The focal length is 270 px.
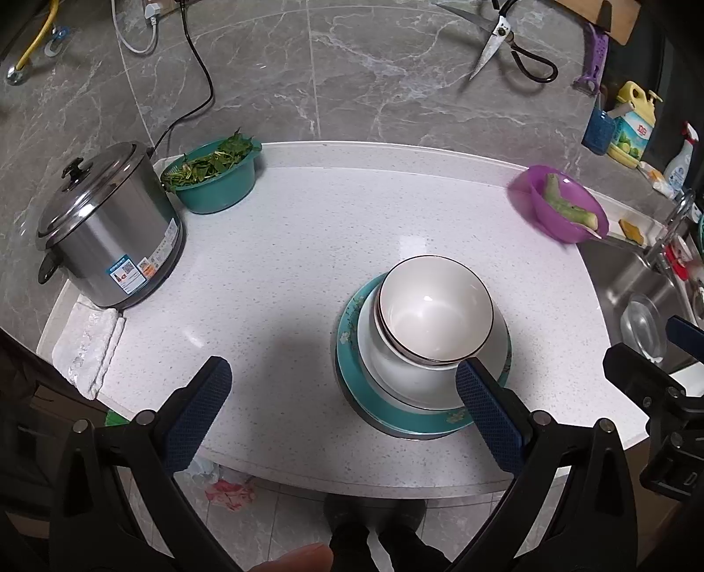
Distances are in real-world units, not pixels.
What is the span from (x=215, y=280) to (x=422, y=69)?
50.3 cm

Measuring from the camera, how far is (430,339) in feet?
0.877

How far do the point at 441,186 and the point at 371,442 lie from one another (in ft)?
1.562

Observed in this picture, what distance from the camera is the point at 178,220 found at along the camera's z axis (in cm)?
41.4

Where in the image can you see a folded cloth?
(88,343)

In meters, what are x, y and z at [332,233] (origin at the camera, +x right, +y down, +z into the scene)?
(-0.018, -0.078, 0.433)

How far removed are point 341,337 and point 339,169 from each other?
394mm

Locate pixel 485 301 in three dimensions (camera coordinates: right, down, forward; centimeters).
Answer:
(13.9, 1.8, 23.8)

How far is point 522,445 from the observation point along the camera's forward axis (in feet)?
0.179

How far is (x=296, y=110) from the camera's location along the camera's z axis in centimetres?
45.8

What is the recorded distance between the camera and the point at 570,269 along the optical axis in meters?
0.375

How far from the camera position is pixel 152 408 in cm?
27.1

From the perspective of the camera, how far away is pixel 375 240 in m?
0.422

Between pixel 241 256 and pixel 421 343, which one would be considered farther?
pixel 241 256

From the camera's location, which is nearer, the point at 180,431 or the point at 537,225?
the point at 180,431

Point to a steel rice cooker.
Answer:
[106,233]

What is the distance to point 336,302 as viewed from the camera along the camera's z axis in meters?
0.360

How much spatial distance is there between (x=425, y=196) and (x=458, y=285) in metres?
0.278

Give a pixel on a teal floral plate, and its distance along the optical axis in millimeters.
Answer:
(387, 409), 238 millimeters

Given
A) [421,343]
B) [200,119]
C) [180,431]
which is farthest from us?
[200,119]

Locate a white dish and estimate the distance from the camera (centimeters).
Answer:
(374, 357), 23.7 centimeters
